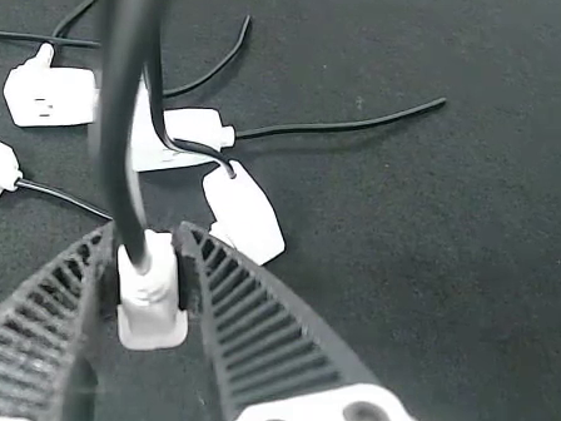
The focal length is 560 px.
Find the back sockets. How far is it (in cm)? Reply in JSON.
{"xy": [49, 94], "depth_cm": 30.2}
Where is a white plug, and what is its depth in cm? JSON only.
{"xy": [152, 312], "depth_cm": 12.3}
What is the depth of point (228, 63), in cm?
33.3
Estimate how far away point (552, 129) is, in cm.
30.2
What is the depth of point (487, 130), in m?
0.302
